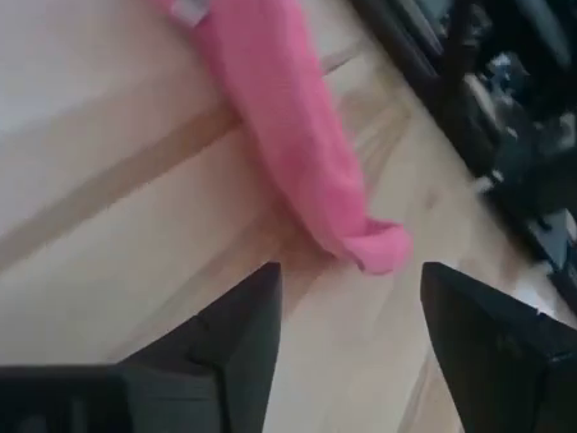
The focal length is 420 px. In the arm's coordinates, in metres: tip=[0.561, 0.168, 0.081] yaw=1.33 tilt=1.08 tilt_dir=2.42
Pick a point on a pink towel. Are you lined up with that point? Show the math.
Pink towel: pixel (239, 37)
Spot straight below the gripper: (194, 337)
Error right in the picture ≈ -0.017 m, after correcting for the viewing angle (in raw pixels, the point is right of the landing spot)
Error up in the picture ≈ 0.134 m
Picture right, in the arm's axes = (cos(yaw), sin(yaw)) = (cos(1.33), sin(1.33)) = (0.238, 0.971)
Picture up, in the arm's axes = (-sin(yaw), cos(yaw)) = (-0.971, 0.238)
Move = error right × picture right + error up × picture up = -0.017 × (0.238, 0.971) + 0.134 × (-0.971, 0.238) = (-0.134, 0.015) m
Goal = tip + move = (0.561, 0.168) + (-0.134, 0.015) = (0.427, 0.183) m
Distance to move = √((-0.134)² + 0.015²) = 0.135 m
Lined up (within 0.02 m)? 0.135 ≥ 0.02, so no
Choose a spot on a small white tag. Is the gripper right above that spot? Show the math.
Small white tag: pixel (190, 0)
Spot straight below the gripper: (194, 337)
Error right in the picture ≈ -0.039 m
Error up in the picture ≈ 0.170 m
Picture right, in the arm's axes = (cos(yaw), sin(yaw)) = (cos(1.33), sin(1.33)) = (0.238, 0.971)
Picture up, in the arm's axes = (-sin(yaw), cos(yaw)) = (-0.971, 0.238)
Move = error right × picture right + error up × picture up = -0.039 × (0.238, 0.971) + 0.170 × (-0.971, 0.238) = (-0.174, 0.003) m
Goal = tip + move = (0.561, 0.168) + (-0.174, 0.003) = (0.387, 0.171) m
Distance to move = √((-0.174)² + 0.003²) = 0.174 m
Lined up (within 0.02 m)? 0.174 ≥ 0.02, so no
